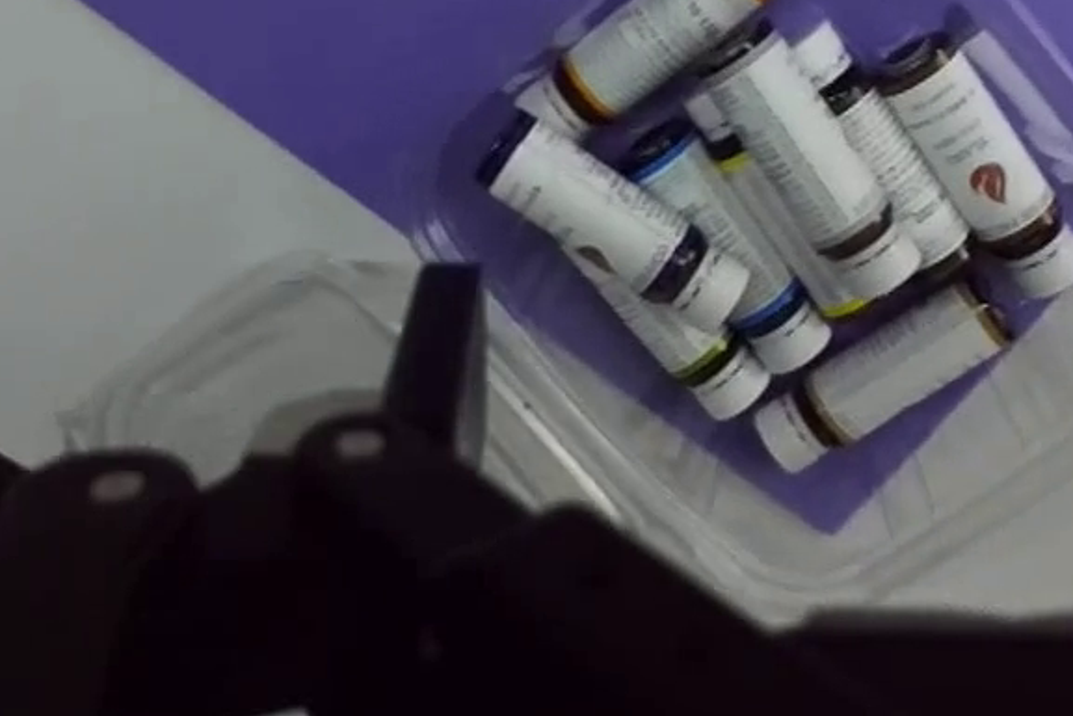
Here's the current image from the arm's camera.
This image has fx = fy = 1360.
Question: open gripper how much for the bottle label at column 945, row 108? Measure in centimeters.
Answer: 2.4cm.

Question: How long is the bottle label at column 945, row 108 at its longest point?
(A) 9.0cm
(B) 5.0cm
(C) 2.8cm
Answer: (B) 5.0cm

